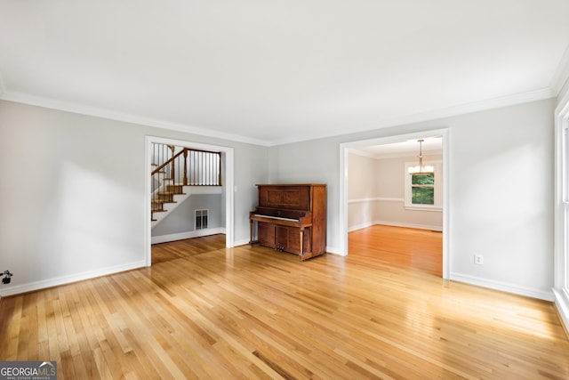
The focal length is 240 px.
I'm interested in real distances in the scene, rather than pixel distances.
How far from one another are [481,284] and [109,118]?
18.8ft

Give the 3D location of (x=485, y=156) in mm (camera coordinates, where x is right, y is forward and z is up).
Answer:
(2609, 3146, 438)

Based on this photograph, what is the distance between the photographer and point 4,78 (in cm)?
255

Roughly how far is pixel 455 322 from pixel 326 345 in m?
1.36

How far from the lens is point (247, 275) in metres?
3.60

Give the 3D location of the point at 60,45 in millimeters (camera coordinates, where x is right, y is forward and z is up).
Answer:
(-1795, 1950, 1156)

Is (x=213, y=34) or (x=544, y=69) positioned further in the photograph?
(x=544, y=69)

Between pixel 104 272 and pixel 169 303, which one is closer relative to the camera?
pixel 169 303

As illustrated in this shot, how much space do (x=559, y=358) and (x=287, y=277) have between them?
2.66 meters

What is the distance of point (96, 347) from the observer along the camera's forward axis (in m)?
1.98

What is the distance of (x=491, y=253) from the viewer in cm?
314

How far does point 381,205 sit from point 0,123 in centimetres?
920

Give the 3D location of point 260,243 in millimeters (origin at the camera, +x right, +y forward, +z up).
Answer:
(-546, 5426, -1192)

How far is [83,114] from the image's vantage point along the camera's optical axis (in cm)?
342

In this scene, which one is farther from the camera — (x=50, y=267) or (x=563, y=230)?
(x=50, y=267)

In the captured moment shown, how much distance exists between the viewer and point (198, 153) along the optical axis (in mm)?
6945

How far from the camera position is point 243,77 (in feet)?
8.29

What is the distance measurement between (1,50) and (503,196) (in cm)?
534

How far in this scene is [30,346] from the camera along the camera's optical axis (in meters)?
1.99

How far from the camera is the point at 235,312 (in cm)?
253

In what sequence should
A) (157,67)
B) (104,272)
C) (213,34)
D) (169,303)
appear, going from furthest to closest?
(104,272) → (169,303) → (157,67) → (213,34)

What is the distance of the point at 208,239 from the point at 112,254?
8.12ft

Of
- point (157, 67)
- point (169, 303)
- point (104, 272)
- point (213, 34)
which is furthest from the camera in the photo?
point (104, 272)
